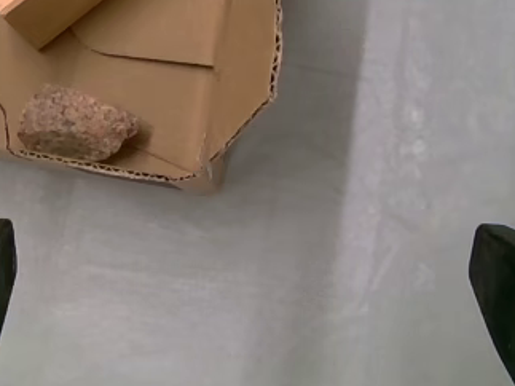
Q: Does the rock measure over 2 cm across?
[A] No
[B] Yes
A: B
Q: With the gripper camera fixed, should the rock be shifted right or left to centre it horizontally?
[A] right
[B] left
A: A
